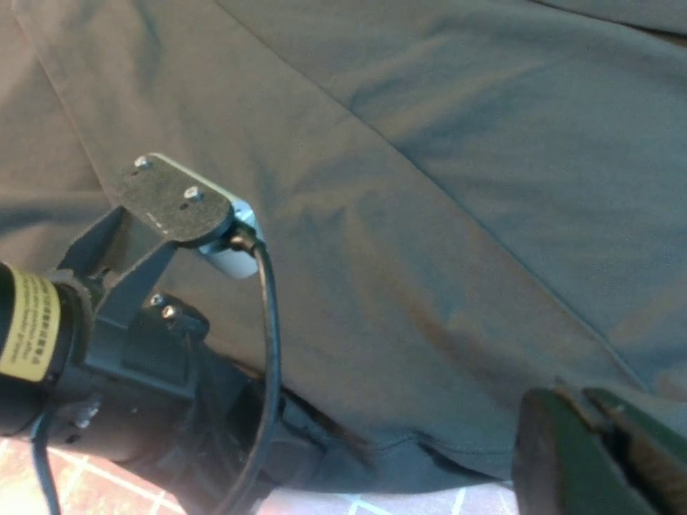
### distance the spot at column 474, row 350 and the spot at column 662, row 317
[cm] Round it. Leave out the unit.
10

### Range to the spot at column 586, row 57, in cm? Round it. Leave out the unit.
44

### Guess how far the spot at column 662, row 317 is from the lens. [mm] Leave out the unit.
361

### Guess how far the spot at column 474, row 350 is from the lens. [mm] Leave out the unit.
361

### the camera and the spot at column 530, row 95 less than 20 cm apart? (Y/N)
N

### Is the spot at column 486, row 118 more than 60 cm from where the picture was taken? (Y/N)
N

